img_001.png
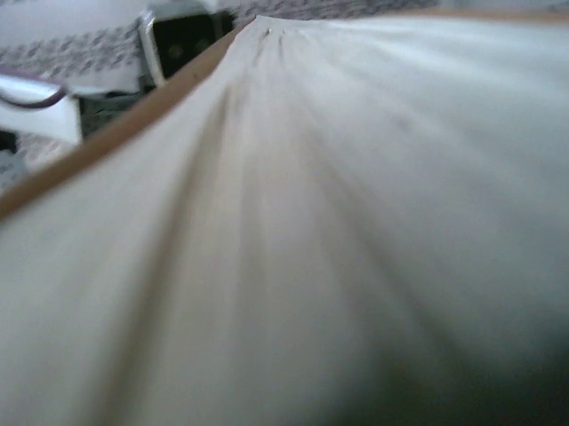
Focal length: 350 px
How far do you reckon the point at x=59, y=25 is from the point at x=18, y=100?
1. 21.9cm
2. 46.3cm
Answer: 1
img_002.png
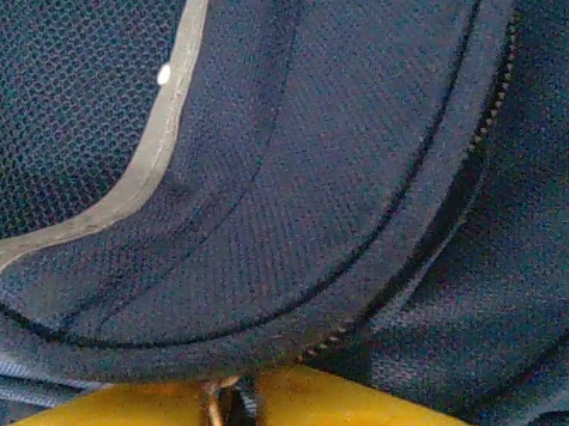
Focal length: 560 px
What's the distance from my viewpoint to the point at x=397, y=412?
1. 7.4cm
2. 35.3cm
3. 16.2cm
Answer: 1
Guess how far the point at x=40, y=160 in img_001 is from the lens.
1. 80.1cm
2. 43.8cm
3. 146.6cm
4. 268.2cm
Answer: 2
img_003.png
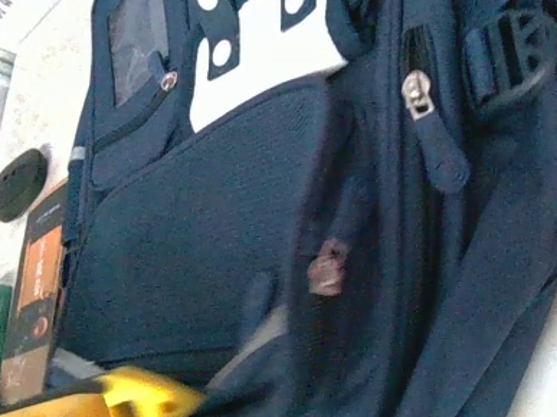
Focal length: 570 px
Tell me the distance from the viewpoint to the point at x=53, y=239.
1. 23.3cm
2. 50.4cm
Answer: 2
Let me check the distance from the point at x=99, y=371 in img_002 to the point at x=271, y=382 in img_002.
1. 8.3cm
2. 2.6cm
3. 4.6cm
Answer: 2
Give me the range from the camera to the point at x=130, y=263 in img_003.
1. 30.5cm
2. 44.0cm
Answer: 1
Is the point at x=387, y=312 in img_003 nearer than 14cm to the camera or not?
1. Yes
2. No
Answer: 2
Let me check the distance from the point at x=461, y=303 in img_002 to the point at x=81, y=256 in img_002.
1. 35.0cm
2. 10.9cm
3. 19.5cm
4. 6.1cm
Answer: 4
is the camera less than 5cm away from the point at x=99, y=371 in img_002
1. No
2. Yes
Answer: 1
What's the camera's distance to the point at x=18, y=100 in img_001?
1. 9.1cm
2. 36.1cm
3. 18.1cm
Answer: 2
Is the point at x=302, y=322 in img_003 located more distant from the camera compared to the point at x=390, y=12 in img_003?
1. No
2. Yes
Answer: 1
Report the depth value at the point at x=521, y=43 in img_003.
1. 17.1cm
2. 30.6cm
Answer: 1
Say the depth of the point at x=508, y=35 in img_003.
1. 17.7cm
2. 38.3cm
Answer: 1
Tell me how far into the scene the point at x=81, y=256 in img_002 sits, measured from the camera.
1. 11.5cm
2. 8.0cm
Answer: 2
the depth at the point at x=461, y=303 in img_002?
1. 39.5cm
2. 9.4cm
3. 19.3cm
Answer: 2
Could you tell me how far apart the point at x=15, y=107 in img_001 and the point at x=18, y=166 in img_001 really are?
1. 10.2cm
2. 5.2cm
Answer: 1
